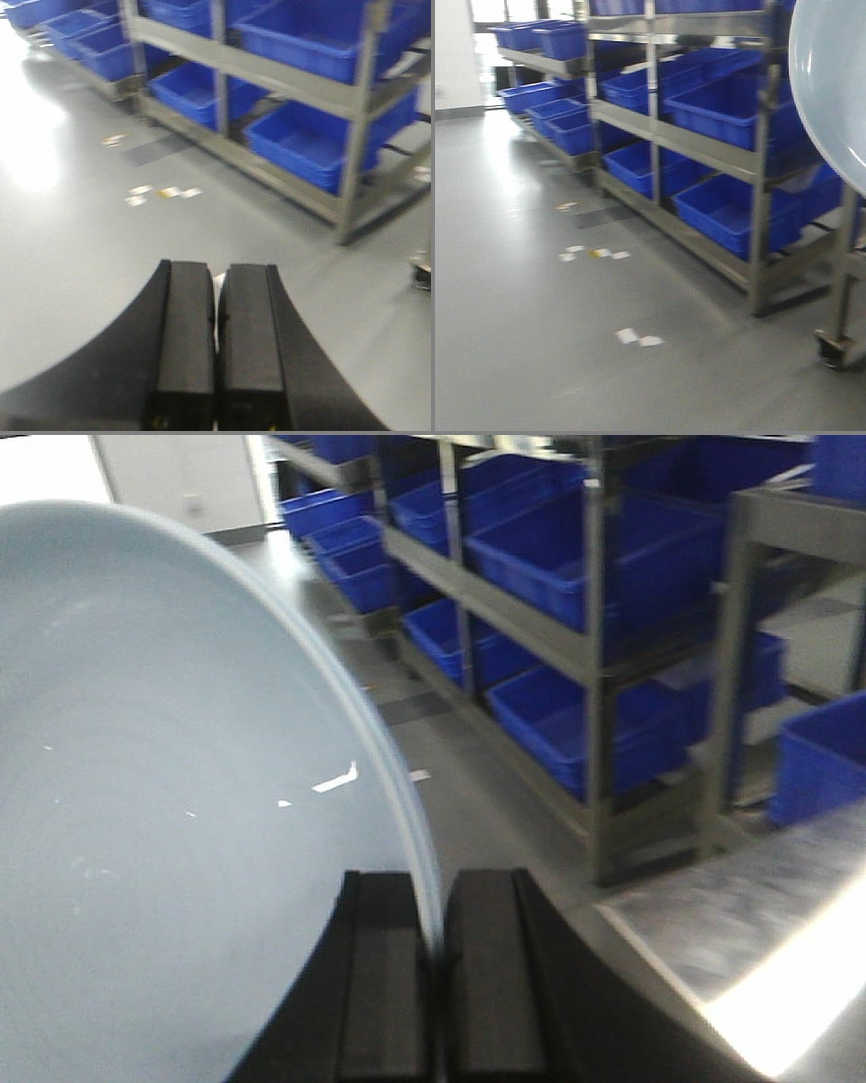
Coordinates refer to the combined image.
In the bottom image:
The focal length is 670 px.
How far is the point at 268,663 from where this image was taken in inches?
5.49

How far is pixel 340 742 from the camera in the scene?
138mm

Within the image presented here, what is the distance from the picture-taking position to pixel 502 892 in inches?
4.12

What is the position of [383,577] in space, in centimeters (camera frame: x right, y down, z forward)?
(-19.2, -64.7, 271.6)

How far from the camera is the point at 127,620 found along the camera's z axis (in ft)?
0.485

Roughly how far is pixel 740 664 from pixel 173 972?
1.020m

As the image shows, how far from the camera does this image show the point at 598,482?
1.150 metres

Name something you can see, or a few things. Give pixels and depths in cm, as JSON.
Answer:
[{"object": "plate", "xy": [164, 786], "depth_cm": 15.3}]

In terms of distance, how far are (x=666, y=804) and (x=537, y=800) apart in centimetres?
39.5

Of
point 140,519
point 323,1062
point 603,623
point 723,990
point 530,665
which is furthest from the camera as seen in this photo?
point 530,665

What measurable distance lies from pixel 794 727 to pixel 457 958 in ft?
3.675

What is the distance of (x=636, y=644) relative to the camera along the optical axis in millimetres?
1358

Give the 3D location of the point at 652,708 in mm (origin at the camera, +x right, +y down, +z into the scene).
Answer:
(545, -69, 1648)

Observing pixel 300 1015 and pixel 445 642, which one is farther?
pixel 445 642

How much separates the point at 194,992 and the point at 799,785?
1.086 meters

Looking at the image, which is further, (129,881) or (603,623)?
(603,623)

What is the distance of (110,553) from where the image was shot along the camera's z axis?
0.141 metres

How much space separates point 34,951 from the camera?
6.19 inches
